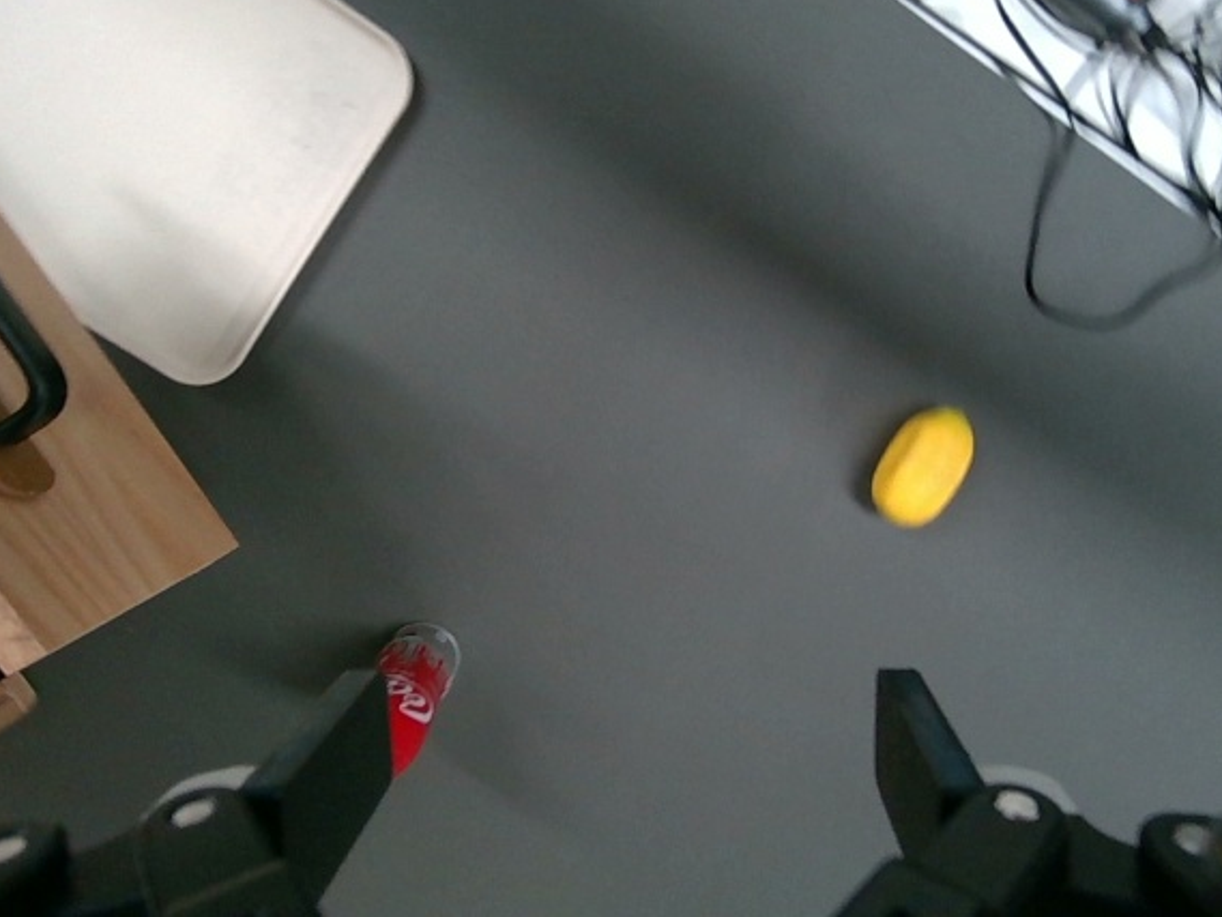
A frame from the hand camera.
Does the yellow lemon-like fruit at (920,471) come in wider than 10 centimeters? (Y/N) N
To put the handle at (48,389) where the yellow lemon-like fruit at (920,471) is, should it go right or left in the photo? right
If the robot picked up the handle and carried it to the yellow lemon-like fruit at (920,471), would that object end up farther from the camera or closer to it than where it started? farther
